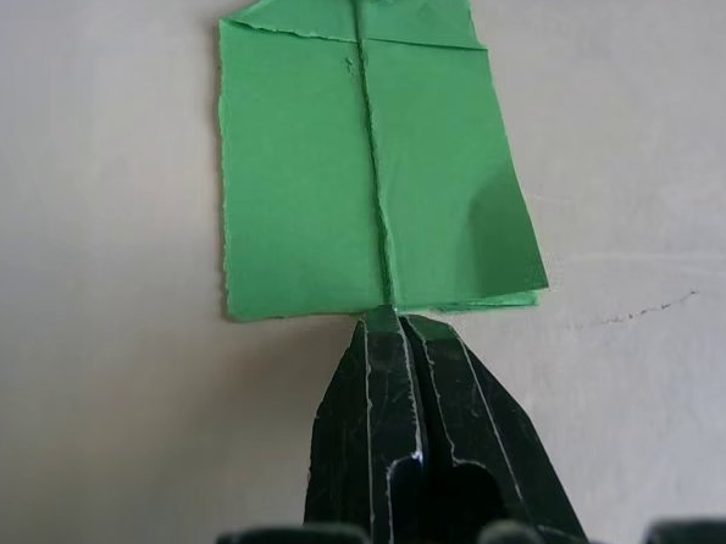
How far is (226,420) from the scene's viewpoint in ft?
0.30

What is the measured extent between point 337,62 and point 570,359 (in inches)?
3.76

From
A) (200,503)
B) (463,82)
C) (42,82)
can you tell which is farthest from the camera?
(463,82)

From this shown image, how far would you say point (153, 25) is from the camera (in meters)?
0.12

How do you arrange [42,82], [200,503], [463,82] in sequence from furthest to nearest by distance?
[463,82] → [42,82] → [200,503]

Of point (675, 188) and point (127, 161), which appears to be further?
point (675, 188)

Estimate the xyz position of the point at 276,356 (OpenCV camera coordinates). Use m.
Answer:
(-0.018, 0.017, 0.099)

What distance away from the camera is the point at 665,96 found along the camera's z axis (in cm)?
14.7

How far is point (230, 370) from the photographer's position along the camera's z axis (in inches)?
3.78

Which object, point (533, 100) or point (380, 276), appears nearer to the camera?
point (380, 276)

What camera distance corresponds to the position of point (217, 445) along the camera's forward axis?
0.09 metres

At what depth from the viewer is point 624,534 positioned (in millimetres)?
101

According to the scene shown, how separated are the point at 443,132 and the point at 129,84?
77 mm

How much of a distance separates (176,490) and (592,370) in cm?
9.4

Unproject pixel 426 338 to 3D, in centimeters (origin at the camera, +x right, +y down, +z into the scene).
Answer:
(1.1, 1.2, 8.6)

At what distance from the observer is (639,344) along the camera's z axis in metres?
0.12

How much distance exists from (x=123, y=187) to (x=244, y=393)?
0.05 meters

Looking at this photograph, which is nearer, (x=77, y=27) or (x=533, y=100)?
(x=77, y=27)

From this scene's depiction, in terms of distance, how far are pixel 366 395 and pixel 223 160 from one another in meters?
0.07

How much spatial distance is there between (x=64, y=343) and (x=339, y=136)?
7.5 centimetres

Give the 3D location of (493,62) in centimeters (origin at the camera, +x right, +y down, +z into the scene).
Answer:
(3.8, -6.0, 13.6)

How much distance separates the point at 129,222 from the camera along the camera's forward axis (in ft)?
0.33

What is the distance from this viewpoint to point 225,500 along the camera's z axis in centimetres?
8.8
